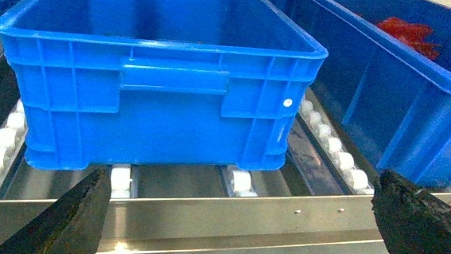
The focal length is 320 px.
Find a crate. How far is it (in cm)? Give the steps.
Position in the image: (156, 60)
Opposite edges: (5, 55), (326, 55)
Size in pixels = 326 − 5 = 321 px
Real size ≈ 30.6 cm
Distance from the camera = focal length × real size ÷ size in pixels = 320 × 30.6 ÷ 321 = 30.5 cm
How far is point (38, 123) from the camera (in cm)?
32.5
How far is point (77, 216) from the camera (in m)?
0.08
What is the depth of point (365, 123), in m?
0.48
